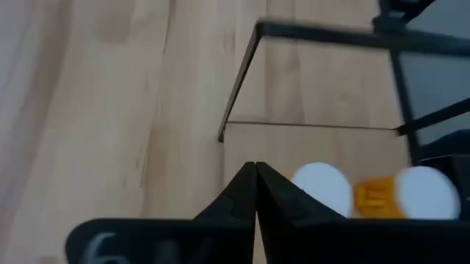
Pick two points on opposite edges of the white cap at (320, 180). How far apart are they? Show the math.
Physical size ≈ 4.3 cm
Edge pixels: (301, 168), (352, 200)
Apparent size = √((352 − 301)² + (200 − 168)²) = 60 px
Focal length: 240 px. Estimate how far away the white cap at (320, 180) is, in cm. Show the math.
Distance = focal length × physical size / apparent size = 240 × 4.3 / 60 = 17.2 cm
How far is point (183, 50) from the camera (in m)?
0.308
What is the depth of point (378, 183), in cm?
20.8
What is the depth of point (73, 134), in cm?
25.4
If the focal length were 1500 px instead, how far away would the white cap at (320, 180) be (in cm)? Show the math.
Distance = focal length × physical size / apparent size = 1500 × 4.3 / 60 = 107.5 cm
